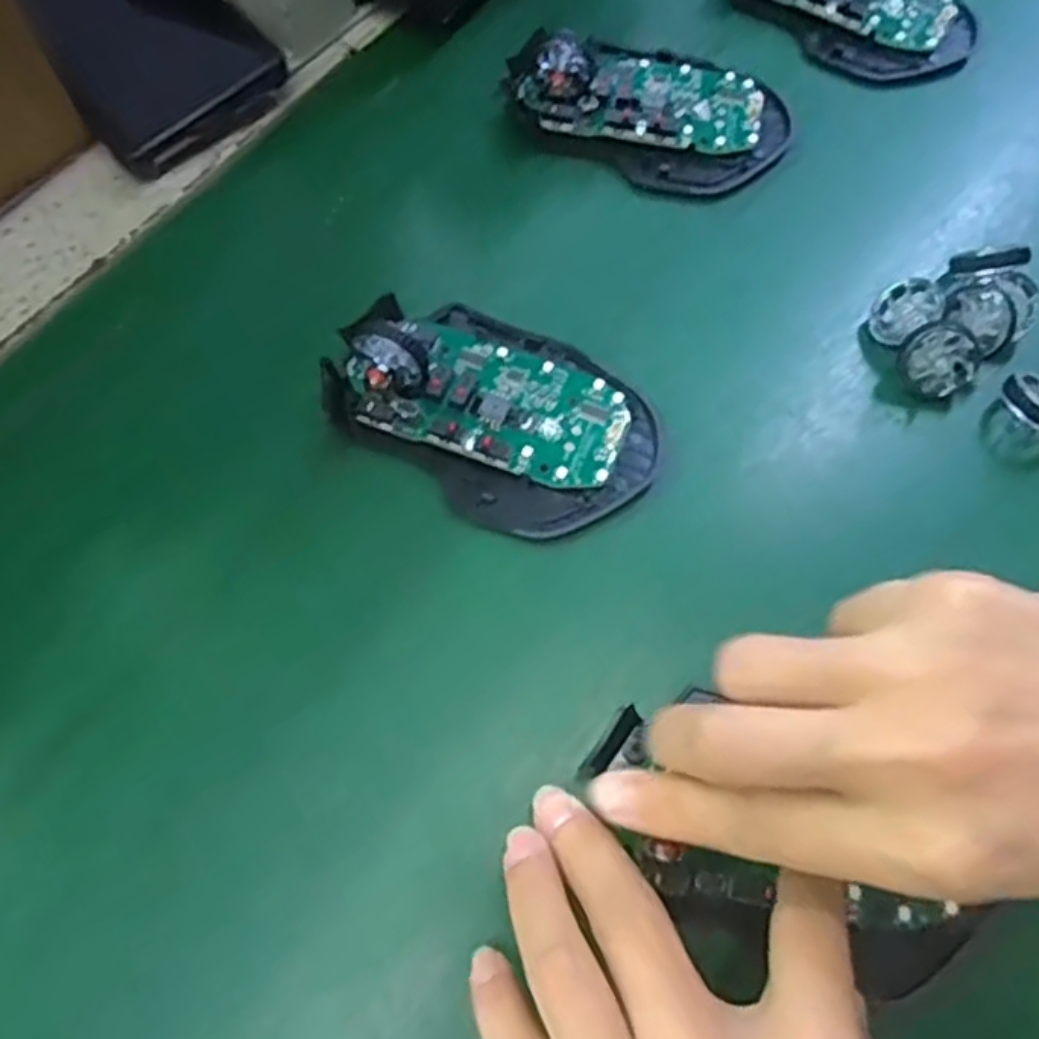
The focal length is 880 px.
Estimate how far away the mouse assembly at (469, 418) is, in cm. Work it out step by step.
Edge pixels: (361, 313), (624, 507)
Physical size ≈ 11.5 cm
Size in pixels = √((624 - 361)² + (507 - 313)²) = 327 px
Depth = focal length · physical size / size in pixels = 880 · 11.5 / 327 = 30.9 cm
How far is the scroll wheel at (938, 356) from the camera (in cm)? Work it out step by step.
Edge pixels: (895, 361), (981, 361)
Physical size ≈ 3.0 cm
Size in pixels = 981 - 895 = 86 px
Depth = focal length · physical size / size in pixels = 880 · 3.0 / 86 = 30.7 cm
